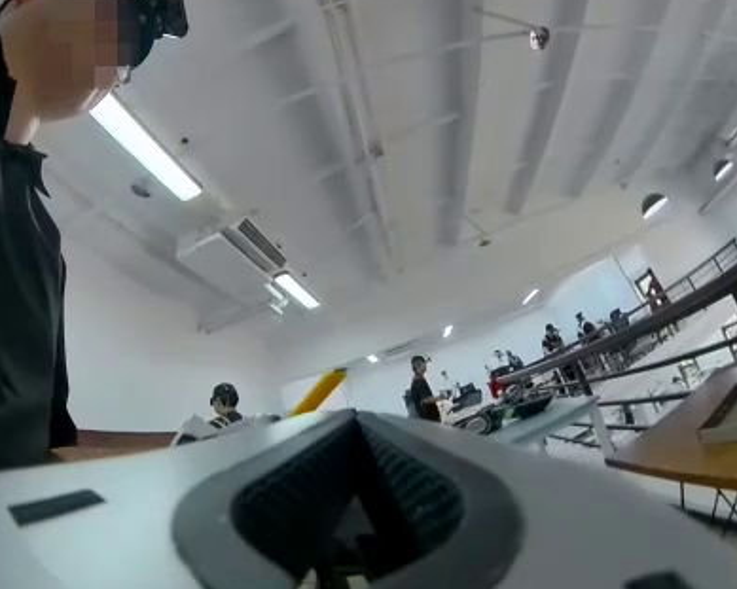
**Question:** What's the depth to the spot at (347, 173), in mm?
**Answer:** 2934

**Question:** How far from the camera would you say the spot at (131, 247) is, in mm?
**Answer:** 2451

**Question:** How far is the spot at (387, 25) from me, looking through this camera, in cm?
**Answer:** 180.4

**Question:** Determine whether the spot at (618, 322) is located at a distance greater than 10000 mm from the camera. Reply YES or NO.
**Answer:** NO.

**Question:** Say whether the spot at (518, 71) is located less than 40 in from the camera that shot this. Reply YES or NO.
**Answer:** NO.

